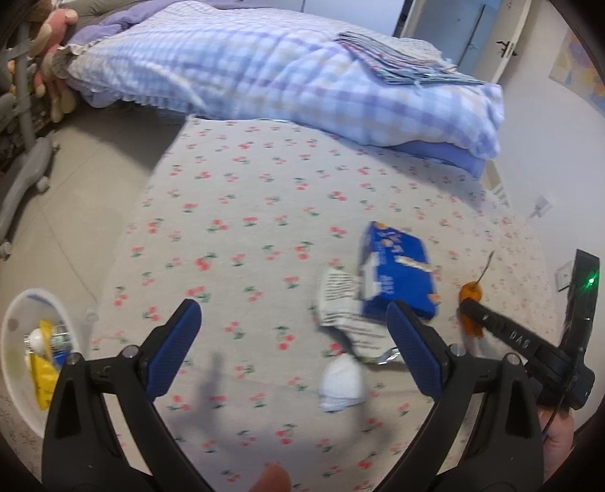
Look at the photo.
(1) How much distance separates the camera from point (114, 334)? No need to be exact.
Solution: 14cm
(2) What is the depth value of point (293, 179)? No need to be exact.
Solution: 25cm
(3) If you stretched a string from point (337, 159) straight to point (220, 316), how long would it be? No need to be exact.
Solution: 23cm
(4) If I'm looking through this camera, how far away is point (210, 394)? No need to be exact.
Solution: 13cm
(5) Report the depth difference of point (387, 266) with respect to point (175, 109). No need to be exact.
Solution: -28cm
